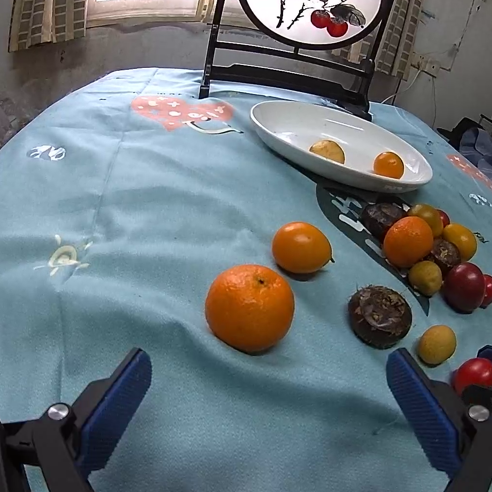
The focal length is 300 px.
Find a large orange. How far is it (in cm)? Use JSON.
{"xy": [249, 302], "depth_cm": 13.6}
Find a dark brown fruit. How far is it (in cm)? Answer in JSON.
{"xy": [382, 318], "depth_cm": 16.8}
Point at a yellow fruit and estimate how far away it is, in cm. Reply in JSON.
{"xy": [436, 348], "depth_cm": 16.0}
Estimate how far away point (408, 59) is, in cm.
89.8
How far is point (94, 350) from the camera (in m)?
0.13
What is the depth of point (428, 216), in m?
0.26
